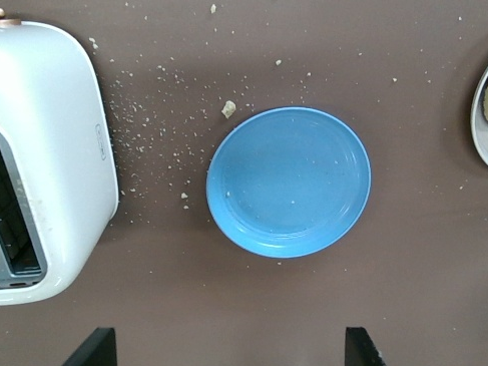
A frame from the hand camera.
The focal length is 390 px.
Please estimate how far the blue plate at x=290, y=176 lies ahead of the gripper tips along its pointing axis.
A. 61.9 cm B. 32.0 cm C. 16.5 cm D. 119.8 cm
B
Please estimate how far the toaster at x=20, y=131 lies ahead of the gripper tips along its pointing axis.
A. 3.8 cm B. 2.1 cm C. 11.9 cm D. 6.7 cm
C
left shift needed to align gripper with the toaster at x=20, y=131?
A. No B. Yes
B
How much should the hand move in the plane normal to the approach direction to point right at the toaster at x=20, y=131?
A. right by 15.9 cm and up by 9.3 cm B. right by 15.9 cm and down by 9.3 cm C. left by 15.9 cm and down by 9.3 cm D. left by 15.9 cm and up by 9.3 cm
D
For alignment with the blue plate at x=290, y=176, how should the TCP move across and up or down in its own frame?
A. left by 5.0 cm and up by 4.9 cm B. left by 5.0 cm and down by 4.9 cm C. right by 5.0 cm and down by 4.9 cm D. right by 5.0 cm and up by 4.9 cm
D
